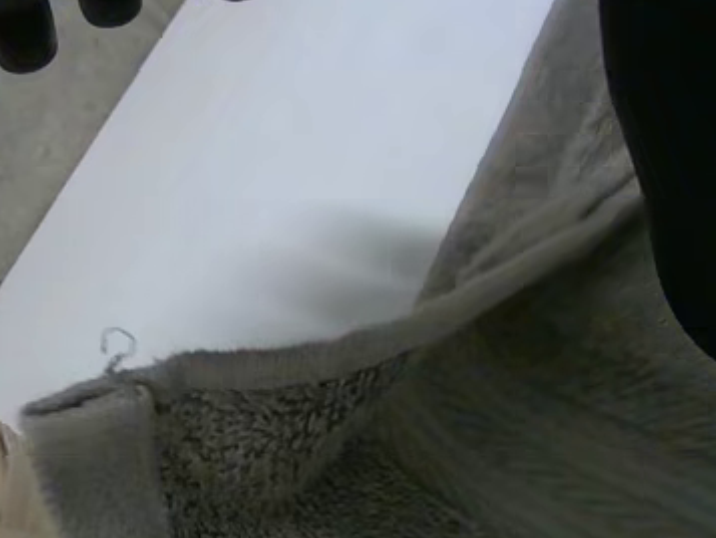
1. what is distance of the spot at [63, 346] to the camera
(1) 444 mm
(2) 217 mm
(1) 444 mm
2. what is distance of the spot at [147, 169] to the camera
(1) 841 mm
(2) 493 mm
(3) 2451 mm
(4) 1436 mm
(2) 493 mm
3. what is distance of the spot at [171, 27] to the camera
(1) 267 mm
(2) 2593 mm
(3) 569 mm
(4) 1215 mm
(3) 569 mm
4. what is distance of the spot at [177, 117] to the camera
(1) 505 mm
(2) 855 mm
(1) 505 mm
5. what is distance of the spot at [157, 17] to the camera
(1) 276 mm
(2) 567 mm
(2) 567 mm
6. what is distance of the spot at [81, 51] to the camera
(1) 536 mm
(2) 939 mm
(1) 536 mm
